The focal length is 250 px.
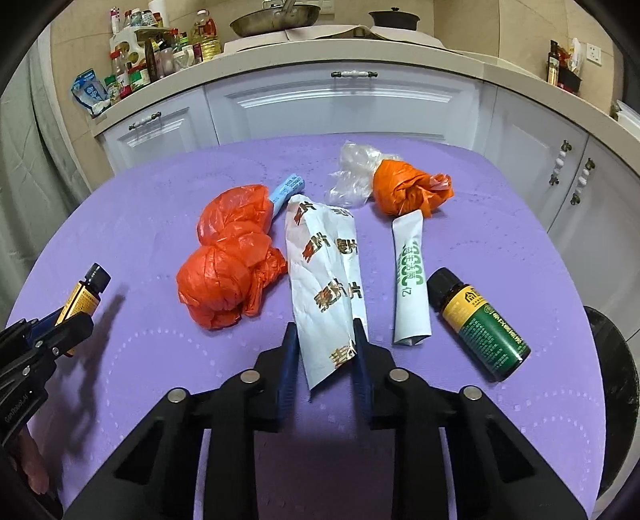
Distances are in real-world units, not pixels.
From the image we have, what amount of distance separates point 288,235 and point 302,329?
5.7 centimetres

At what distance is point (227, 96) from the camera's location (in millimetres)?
493

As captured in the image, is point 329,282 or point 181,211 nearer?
point 329,282

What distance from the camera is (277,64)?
438 millimetres

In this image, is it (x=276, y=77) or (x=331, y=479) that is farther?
(x=276, y=77)

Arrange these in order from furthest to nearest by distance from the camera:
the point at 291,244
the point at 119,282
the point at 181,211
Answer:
the point at 181,211, the point at 119,282, the point at 291,244

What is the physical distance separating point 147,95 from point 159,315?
2.265ft

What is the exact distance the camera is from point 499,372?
8.8 cm

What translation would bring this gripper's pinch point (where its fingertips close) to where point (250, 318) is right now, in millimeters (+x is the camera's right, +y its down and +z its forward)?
(-44, -8, 9)

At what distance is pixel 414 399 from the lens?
2.55 inches

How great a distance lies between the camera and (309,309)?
0.378 feet

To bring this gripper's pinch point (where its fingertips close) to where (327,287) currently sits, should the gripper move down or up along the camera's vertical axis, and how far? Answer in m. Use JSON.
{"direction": "up", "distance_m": 0.028}

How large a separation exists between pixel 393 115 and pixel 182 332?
713 mm

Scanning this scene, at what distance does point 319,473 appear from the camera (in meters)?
0.08

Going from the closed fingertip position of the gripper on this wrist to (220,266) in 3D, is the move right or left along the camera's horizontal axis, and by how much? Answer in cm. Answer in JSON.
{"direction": "left", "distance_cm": 5.2}

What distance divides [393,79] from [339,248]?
0.64 m

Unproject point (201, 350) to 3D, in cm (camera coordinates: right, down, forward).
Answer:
(-7.1, 4.7, 12.5)

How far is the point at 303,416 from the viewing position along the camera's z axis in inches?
3.96

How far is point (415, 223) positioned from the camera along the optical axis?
0.16 metres

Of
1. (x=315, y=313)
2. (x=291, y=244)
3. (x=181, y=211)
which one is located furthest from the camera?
(x=181, y=211)

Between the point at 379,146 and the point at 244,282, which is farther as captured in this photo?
the point at 379,146

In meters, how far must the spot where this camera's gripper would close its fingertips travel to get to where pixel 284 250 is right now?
0.07

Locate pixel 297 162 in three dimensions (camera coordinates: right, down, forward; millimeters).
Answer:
(-31, -124, 265)

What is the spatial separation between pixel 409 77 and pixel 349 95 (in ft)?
0.58

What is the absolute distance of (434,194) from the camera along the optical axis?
16.5cm

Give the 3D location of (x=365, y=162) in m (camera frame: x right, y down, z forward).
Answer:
(0.033, -0.086, 0.182)

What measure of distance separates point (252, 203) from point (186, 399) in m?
0.12
